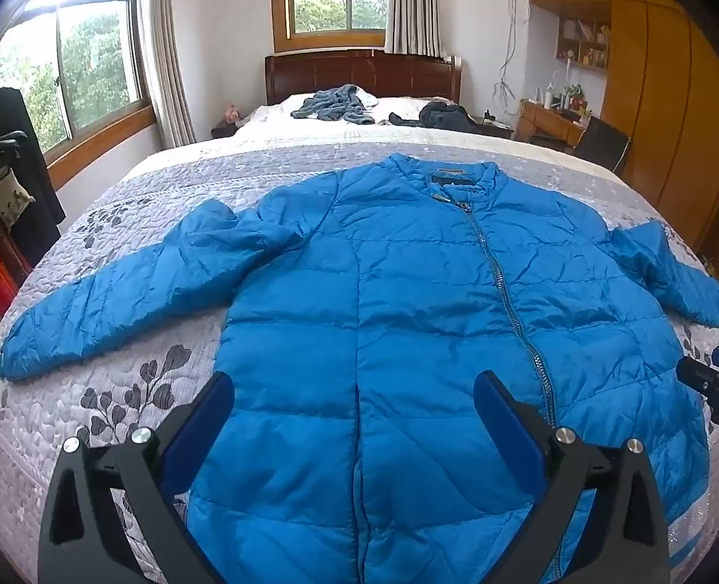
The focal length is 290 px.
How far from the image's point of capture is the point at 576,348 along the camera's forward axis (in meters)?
0.189

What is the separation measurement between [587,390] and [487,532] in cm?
12.7

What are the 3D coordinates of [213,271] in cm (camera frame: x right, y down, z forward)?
(-12.7, -1.8, 23.3)

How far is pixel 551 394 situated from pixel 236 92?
318.2cm

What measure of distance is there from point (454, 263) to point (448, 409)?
15.4 cm

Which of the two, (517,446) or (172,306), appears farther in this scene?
(172,306)

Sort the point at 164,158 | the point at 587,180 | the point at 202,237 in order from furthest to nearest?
the point at 164,158 → the point at 587,180 → the point at 202,237

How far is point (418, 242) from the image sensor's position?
296 millimetres

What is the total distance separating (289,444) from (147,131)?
2120 millimetres

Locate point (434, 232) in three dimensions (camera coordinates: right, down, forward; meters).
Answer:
(0.082, -0.066, 0.311)

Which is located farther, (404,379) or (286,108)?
(286,108)

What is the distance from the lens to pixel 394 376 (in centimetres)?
17.9

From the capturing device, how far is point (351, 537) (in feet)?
0.391

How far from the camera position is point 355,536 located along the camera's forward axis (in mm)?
120

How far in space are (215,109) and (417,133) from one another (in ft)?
8.199

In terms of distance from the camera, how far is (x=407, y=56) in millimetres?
2001

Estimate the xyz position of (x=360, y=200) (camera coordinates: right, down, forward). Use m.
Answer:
(0.001, -0.114, 0.354)

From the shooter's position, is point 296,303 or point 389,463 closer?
point 389,463

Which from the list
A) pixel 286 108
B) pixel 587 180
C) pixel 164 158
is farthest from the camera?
pixel 286 108

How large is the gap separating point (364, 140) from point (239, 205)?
33.1 cm

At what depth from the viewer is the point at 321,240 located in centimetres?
29.6

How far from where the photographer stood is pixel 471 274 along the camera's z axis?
0.860ft

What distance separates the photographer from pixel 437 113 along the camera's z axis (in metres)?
0.752
